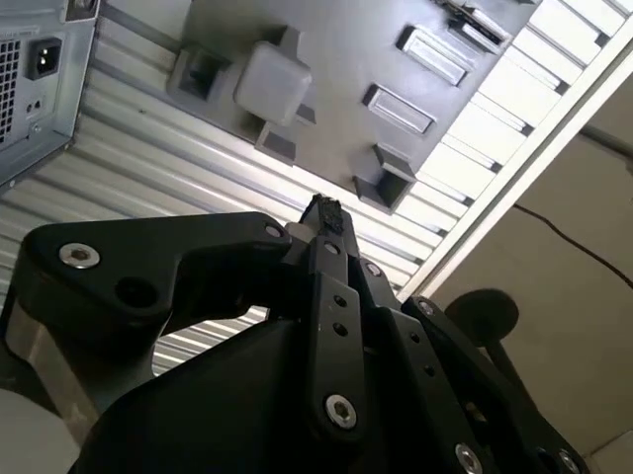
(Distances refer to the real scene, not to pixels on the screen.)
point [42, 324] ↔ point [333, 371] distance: 5.2cm
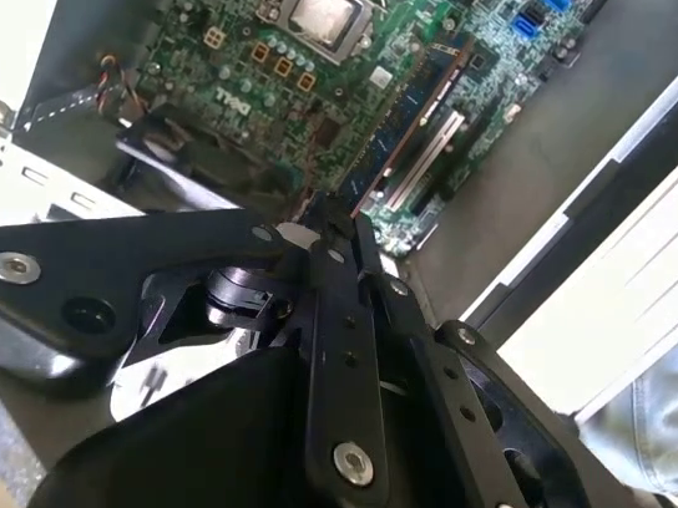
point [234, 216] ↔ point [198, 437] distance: 5.7cm
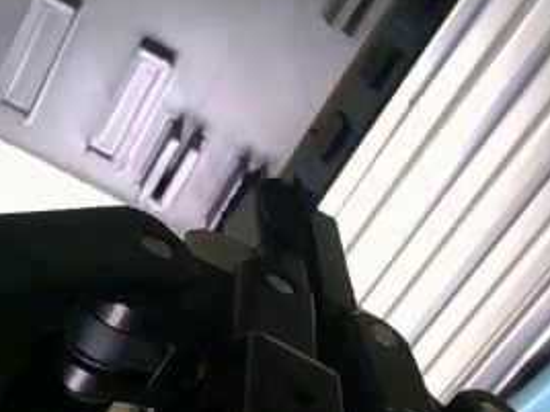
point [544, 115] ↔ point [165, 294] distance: 33.1cm
